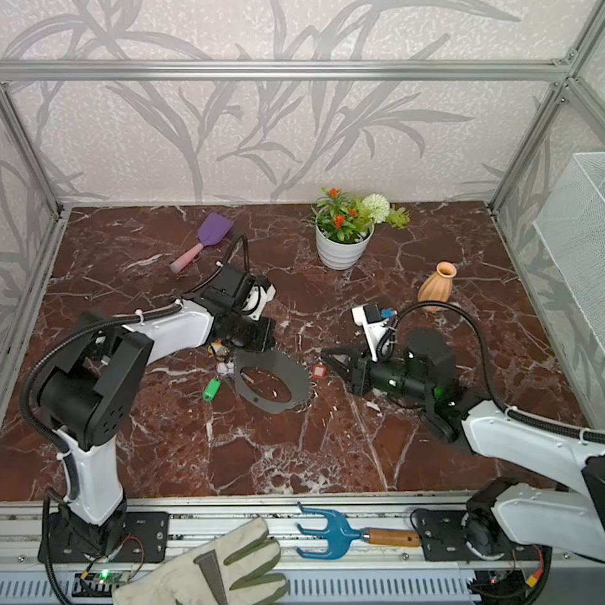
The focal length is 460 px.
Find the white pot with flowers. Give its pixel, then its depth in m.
(345, 228), 0.994 m
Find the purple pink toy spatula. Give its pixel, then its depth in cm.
(215, 227), 116.3 cm
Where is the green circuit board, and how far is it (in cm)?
(86, 584), 73.0 cm
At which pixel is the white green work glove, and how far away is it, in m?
(237, 577), 0.710 m
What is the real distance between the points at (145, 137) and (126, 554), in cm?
83.9
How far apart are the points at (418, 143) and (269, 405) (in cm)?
71.2
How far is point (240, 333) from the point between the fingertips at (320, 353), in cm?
14.6
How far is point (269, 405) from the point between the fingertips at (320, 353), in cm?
16.0
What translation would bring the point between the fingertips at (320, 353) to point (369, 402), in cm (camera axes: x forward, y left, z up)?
6.7, -10.4, -11.0
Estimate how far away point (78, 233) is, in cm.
117.4
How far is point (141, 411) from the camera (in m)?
0.888
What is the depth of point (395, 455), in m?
0.836
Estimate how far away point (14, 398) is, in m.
0.905
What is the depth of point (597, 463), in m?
0.453
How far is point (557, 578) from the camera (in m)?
0.709
